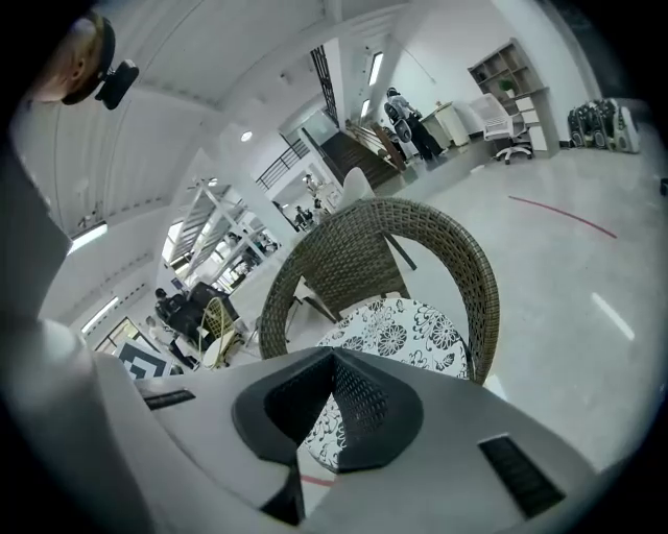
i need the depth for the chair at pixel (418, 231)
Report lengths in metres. Approx. 0.260 m.
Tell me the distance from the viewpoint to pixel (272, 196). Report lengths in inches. Approx. 278.2 in.
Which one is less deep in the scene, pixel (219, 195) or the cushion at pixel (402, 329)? The cushion at pixel (402, 329).
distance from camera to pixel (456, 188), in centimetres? Approx. 150.4 cm.
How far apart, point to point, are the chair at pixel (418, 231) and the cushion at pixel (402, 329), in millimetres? Approx. 227 mm.
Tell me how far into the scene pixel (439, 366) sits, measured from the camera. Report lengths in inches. Approx. 8.5 in.
